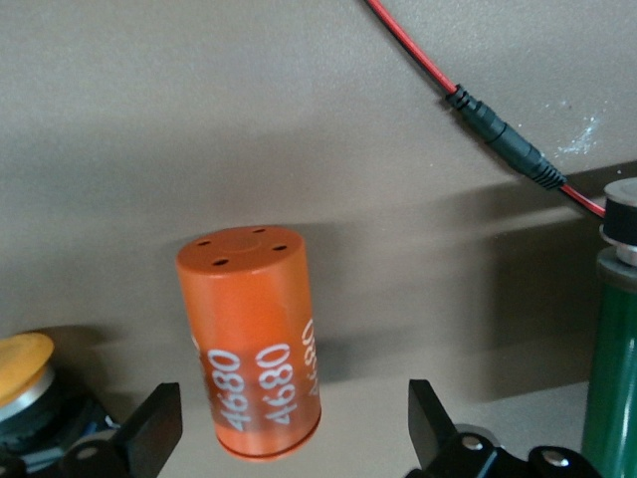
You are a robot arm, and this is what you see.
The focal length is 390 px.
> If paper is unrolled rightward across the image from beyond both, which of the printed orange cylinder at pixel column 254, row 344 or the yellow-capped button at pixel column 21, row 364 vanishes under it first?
The yellow-capped button
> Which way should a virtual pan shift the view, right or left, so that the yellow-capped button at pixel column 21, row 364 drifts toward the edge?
Right
